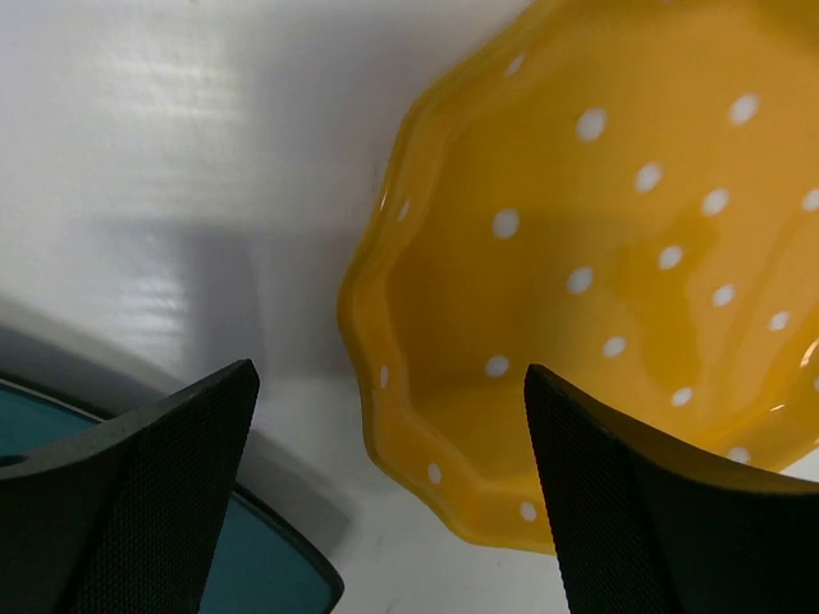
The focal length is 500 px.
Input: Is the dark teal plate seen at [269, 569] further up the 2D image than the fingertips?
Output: No.
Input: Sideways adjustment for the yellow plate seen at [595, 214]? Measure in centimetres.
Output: Roughly 6.0 centimetres right.
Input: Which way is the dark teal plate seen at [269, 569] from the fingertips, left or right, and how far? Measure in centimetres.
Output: 3.9 centimetres left or so.
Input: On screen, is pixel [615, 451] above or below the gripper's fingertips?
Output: Pixel [615, 451] appears below the gripper's fingertips in the picture.
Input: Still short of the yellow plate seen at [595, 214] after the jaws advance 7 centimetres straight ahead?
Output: no
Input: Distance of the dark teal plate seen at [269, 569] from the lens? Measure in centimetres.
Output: About 16.3 centimetres.
